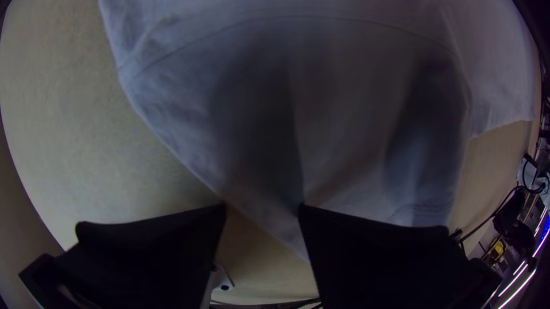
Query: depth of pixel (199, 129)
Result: 9.2 cm
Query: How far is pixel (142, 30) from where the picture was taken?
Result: 6.7 cm
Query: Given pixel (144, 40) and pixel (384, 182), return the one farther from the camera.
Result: pixel (384, 182)
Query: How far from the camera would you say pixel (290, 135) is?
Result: 9.5 cm
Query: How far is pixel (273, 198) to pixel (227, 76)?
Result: 7.0 cm
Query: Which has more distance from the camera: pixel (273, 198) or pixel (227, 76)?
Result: pixel (273, 198)
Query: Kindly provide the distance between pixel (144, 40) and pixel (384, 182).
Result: 16.0 cm
